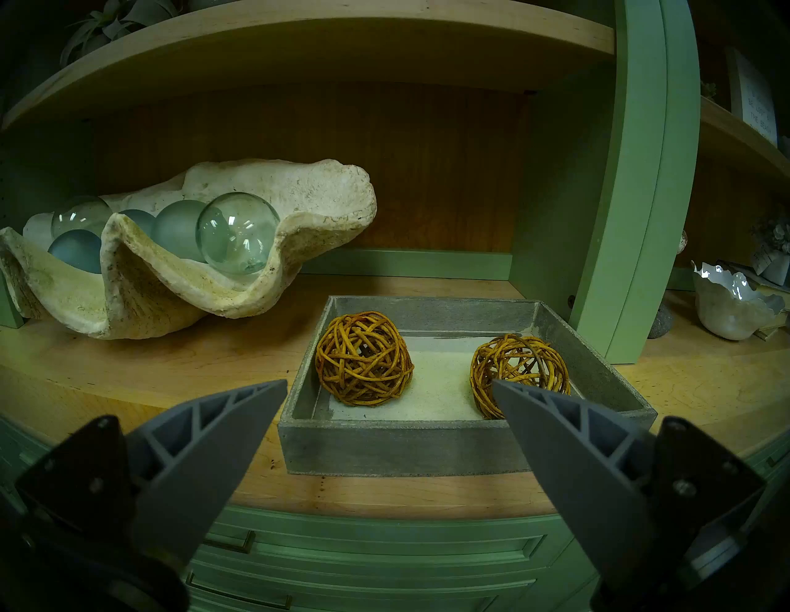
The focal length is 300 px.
the woven brown-golden rattan ball at (363, 362) est. width ... 3 inches
which farther the woven brown-golden rattan ball at (363, 362) or the grey tray ... the woven brown-golden rattan ball
Euclidean distance the grey tray at (432, 432) to the woven brown-golden rattan ball at (363, 362) ... 3 inches
